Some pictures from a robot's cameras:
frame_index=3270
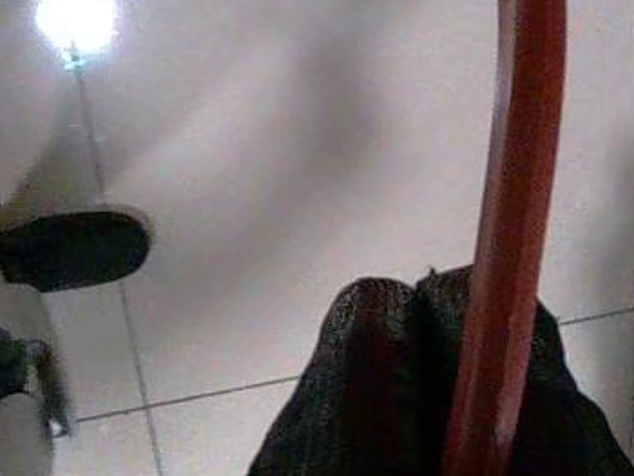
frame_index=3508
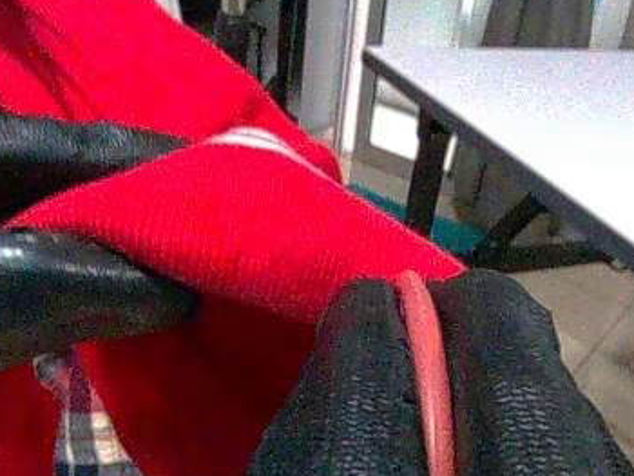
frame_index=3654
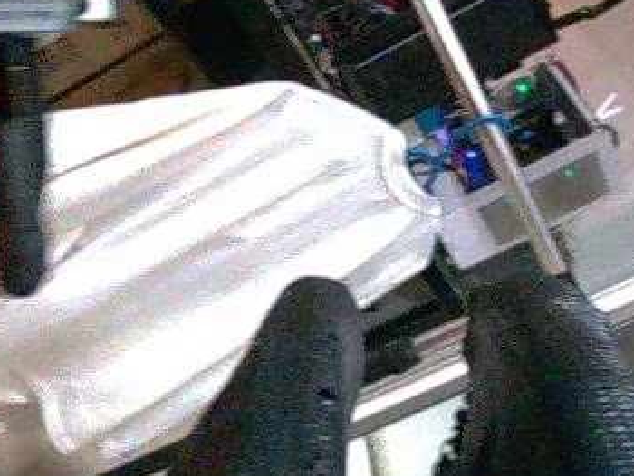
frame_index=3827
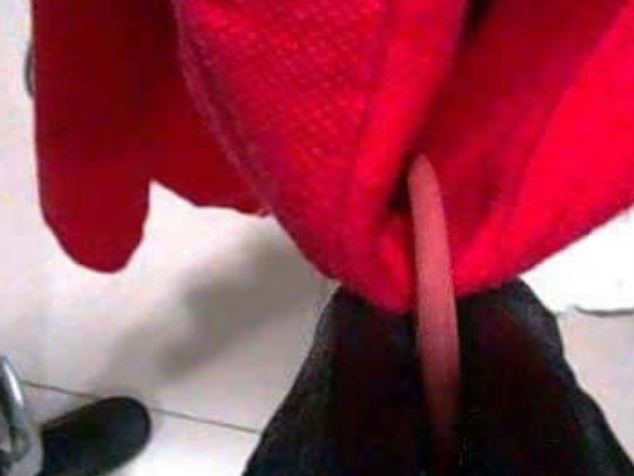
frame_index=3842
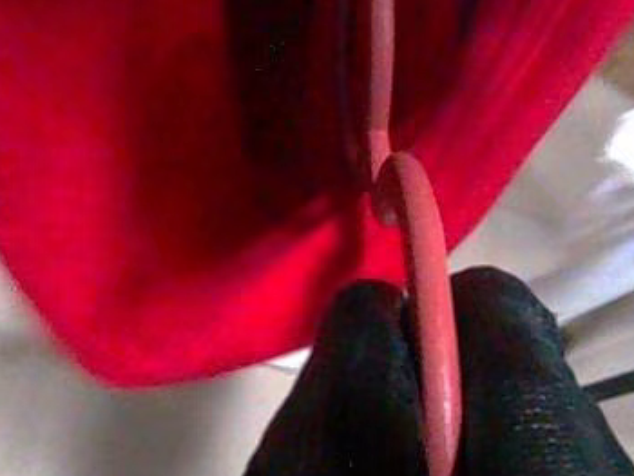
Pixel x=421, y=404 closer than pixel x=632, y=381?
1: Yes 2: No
1
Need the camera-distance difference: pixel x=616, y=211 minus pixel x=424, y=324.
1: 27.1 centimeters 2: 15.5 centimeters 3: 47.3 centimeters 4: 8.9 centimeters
3
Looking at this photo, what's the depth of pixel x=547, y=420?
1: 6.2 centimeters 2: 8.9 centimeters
1
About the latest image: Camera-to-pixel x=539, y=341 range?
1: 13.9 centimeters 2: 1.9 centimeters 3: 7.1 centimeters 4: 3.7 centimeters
3
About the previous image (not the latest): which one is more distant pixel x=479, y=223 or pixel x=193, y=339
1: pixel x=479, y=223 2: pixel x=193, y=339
2
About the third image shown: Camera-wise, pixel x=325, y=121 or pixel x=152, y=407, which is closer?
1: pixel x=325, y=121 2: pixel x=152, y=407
1
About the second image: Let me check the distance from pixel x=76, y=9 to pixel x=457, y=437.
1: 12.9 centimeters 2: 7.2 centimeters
1
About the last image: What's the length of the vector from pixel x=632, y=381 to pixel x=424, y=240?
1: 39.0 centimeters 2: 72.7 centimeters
2
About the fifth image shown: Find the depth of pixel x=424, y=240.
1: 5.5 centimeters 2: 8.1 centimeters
2
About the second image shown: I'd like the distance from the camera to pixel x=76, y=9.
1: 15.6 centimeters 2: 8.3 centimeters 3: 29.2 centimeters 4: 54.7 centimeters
1
